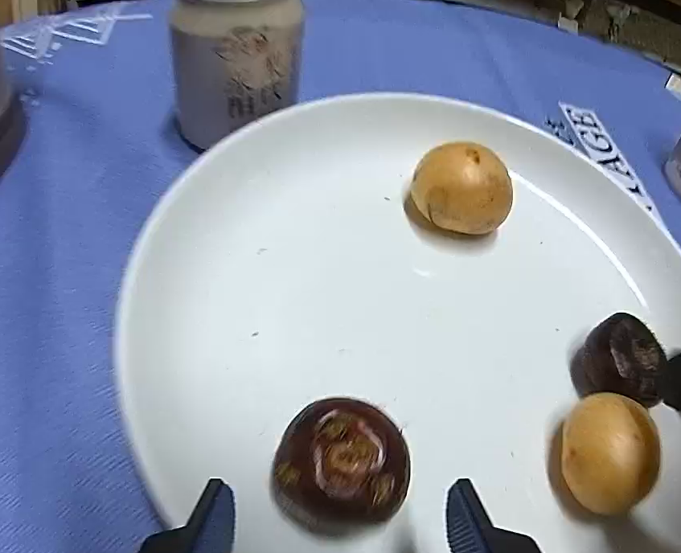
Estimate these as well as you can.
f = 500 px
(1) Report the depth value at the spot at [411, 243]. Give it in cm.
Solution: 22.2 centimeters
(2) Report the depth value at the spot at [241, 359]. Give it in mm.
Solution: 176 millimeters
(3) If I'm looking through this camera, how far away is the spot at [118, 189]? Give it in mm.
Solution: 231 millimeters
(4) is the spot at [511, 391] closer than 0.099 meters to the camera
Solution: no
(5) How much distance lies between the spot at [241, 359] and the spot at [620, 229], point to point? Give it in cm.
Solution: 20.1 centimeters
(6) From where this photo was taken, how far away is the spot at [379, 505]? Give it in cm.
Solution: 13.4 centimeters
